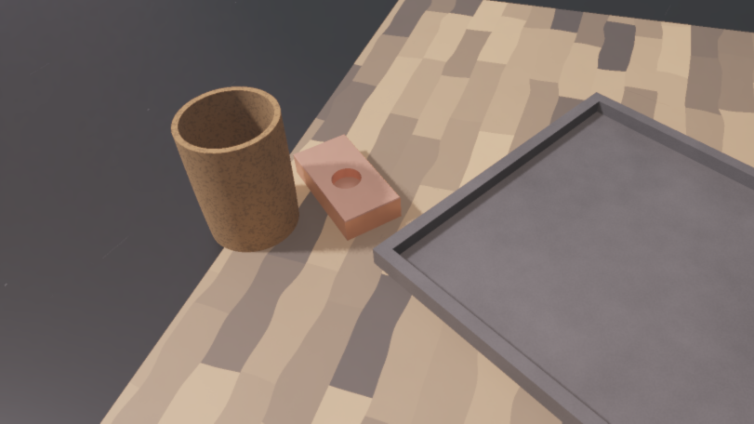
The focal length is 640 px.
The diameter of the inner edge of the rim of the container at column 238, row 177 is 49mm.
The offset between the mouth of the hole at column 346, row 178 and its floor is 7mm.
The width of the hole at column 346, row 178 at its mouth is 18mm.
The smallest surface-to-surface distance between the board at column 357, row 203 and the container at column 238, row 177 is 11mm.
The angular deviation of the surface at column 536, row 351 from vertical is 90°.
